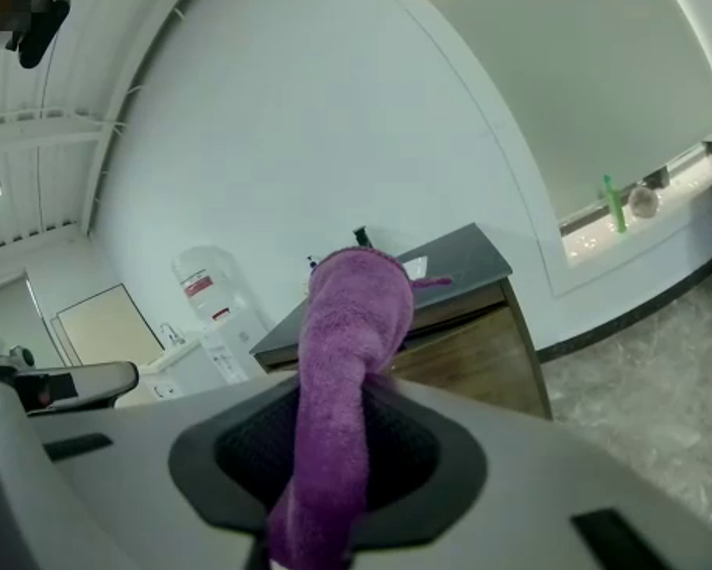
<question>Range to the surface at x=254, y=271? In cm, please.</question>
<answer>126.8 cm</answer>
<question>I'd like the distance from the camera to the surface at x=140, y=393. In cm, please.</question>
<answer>201.9 cm</answer>
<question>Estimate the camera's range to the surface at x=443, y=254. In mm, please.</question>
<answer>709 mm</answer>
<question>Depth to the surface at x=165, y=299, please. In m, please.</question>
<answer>1.798 m</answer>
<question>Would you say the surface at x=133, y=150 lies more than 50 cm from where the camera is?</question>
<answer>yep</answer>
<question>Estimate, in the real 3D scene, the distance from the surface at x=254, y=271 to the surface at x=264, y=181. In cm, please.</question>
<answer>52.0 cm</answer>
